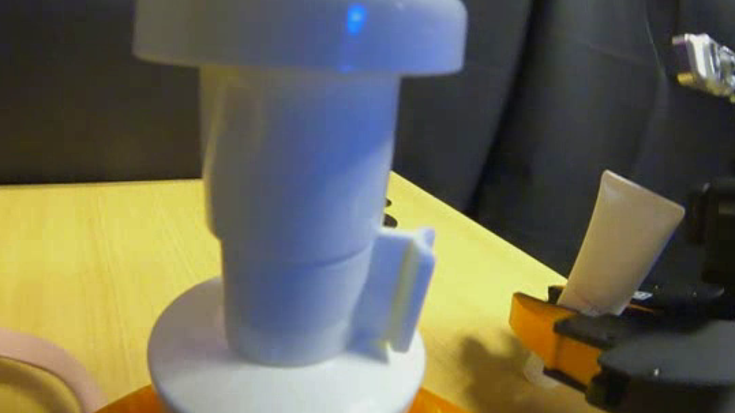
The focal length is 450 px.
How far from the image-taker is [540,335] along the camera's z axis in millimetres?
265

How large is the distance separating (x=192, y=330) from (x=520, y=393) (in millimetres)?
291

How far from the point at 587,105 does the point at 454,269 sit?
1.540 feet

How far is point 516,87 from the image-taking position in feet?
2.427

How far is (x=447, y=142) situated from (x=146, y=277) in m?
0.525

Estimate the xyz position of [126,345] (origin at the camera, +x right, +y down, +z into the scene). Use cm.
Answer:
(-15.1, 10.7, 24.0)

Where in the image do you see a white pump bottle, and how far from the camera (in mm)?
(293,246), 59 mm

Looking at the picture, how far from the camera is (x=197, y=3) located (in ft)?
0.137

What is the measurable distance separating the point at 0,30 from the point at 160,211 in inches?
10.11

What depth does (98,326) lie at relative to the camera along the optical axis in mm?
245

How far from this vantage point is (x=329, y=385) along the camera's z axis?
71mm

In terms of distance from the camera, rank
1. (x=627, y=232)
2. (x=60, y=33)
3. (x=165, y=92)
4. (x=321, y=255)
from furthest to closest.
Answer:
(x=165, y=92) → (x=60, y=33) → (x=627, y=232) → (x=321, y=255)

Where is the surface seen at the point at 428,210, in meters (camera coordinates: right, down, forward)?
(0.081, 0.007, 0.568)

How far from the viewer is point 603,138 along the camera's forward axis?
2.261ft

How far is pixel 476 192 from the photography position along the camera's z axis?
2.745 ft

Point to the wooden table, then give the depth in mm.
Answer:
(64, 273), 278 mm

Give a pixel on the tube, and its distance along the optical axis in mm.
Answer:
(617, 239), 242 mm

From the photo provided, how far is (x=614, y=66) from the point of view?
0.642 metres

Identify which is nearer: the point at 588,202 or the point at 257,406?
the point at 257,406

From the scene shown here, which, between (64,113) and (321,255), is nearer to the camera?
(321,255)
